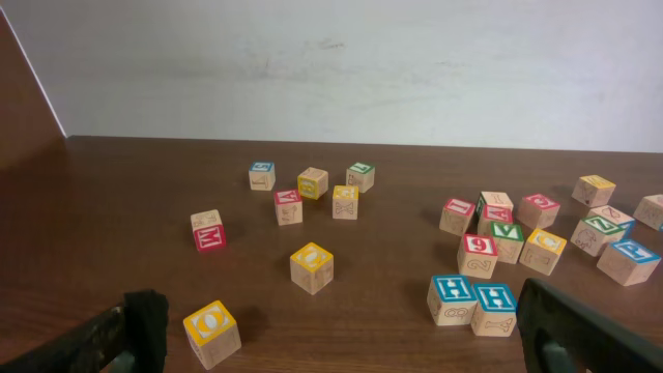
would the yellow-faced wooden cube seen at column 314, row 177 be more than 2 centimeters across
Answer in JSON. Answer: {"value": true}
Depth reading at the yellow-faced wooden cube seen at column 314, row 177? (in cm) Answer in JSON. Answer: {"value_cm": 45.3}
